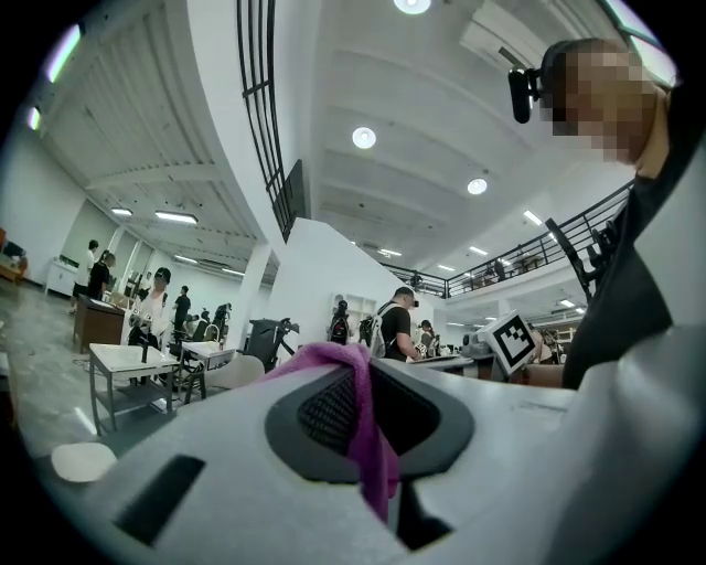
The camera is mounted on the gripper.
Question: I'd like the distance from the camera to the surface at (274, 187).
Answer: 2.64 m

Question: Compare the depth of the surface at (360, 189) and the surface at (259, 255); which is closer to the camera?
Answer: the surface at (259, 255)

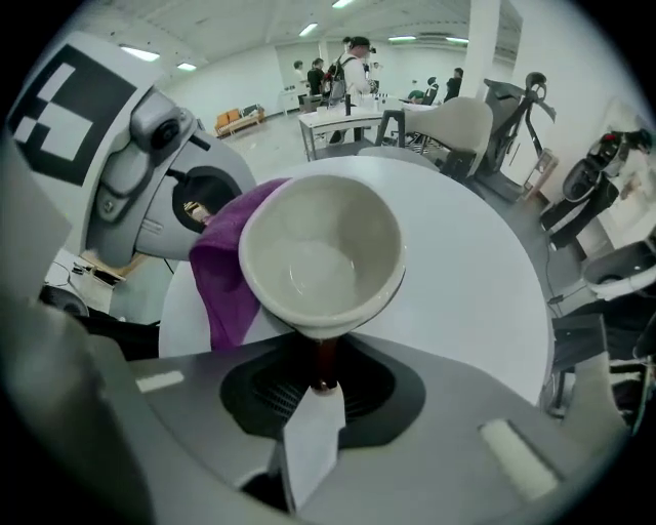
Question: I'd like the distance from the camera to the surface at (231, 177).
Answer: 0.10 m

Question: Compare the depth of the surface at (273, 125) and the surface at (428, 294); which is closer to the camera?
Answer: the surface at (428, 294)

